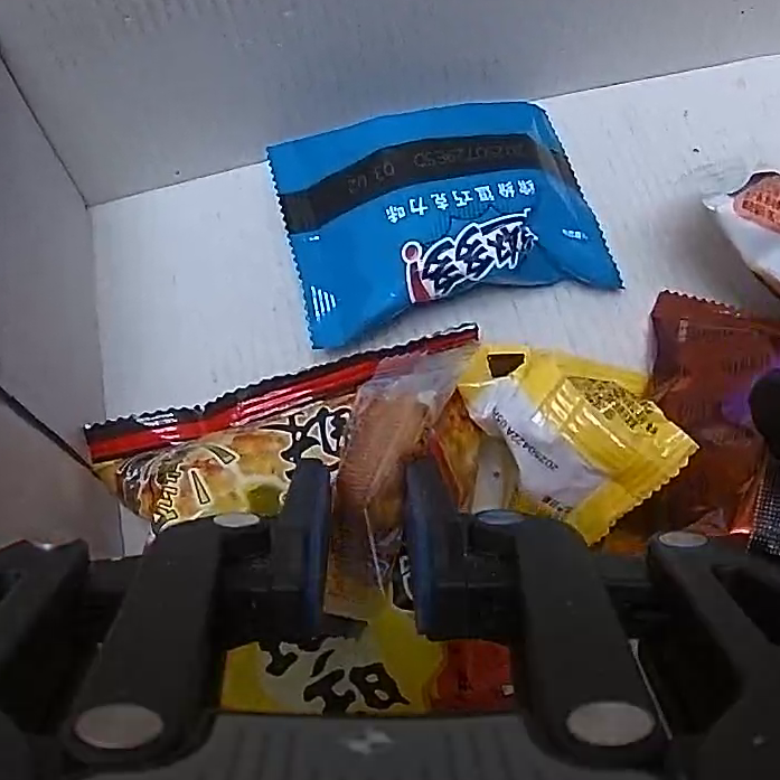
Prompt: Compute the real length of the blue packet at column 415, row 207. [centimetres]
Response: 8.7

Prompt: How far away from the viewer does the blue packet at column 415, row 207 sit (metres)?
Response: 0.227

